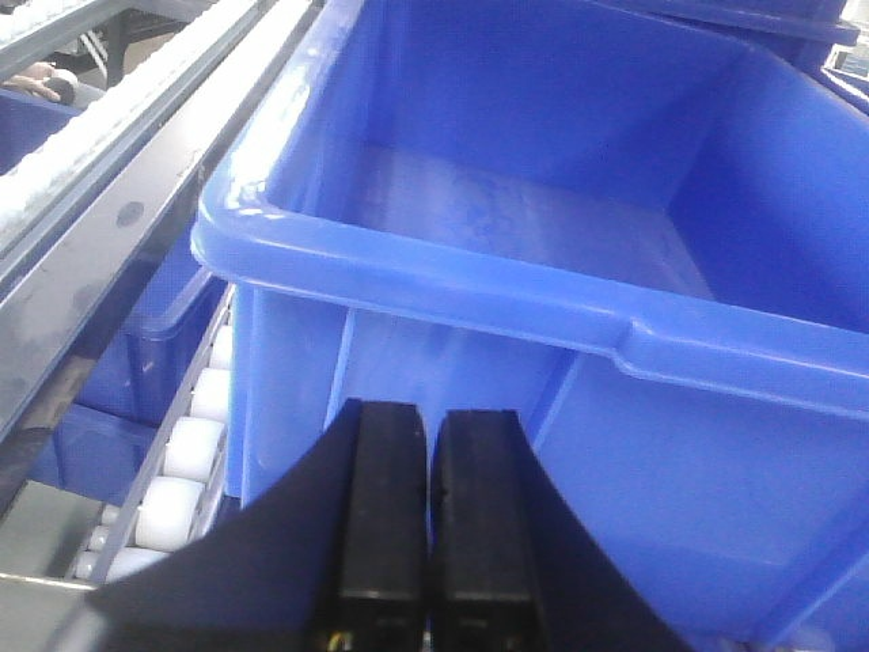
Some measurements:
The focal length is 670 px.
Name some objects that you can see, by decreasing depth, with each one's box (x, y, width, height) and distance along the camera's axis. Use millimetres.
- blue plastic bin: [30, 405, 126, 100]; 803 mm
- blue plastic bin: [76, 230, 149, 195]; 705 mm
- blue plastic bin: [193, 0, 676, 651]; 599 mm
- metal roller conveyor: [68, 289, 164, 295]; 294 mm

